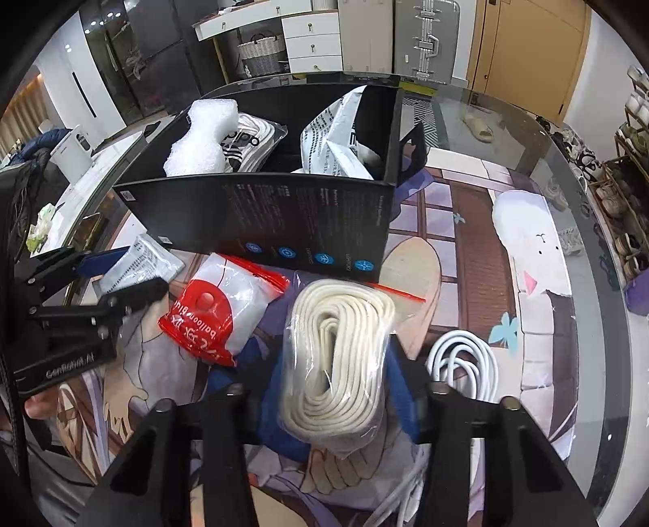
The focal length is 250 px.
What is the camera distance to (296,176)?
0.08m

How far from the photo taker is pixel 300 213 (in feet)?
0.33

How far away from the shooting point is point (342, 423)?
9.5 cm

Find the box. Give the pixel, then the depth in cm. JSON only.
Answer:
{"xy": [284, 215], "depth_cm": 10.5}

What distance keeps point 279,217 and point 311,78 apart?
454mm

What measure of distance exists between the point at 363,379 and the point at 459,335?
0.06m

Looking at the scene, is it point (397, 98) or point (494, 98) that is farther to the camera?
point (494, 98)

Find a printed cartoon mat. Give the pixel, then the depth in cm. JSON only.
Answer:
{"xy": [487, 251], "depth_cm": 15.0}

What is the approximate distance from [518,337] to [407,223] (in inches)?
4.22

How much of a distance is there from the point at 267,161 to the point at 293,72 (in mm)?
1580

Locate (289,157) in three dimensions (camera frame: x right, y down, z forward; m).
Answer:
(-0.042, -0.108, 0.197)

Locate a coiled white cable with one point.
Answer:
(467, 361)

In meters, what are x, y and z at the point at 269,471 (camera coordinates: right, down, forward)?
(-0.035, 0.100, 0.099)

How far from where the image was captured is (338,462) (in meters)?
0.10

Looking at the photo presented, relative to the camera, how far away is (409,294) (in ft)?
0.46

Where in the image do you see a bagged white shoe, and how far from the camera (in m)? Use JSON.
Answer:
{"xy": [252, 142], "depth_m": 0.159}

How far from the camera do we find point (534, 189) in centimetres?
17.9

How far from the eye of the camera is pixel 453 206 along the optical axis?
170 millimetres

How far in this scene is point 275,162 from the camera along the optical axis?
0.639ft

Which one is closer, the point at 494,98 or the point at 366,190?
the point at 366,190

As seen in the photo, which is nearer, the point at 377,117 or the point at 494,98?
the point at 377,117
